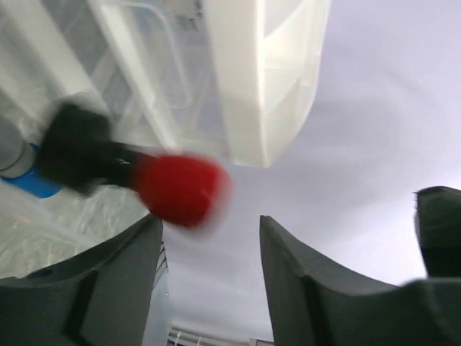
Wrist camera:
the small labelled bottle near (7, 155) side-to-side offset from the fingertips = Left by 11.0 cm.
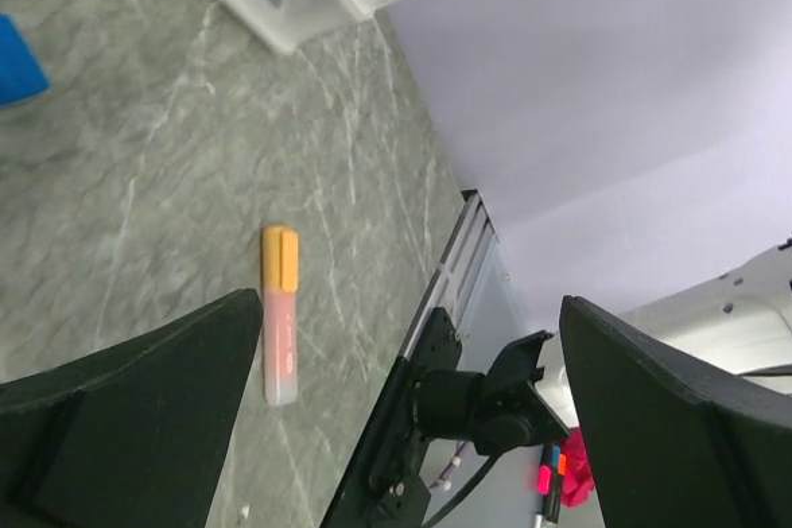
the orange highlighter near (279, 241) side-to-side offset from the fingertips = Left by 9.6 cm.
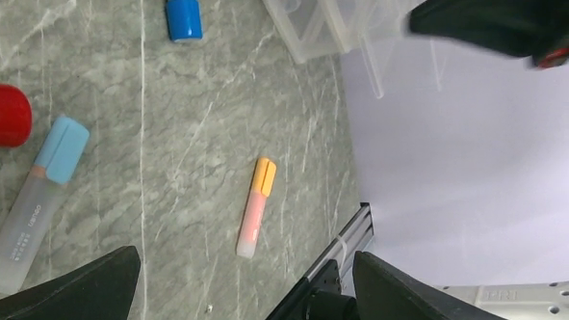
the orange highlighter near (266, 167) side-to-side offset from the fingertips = Right by 1.0 cm.
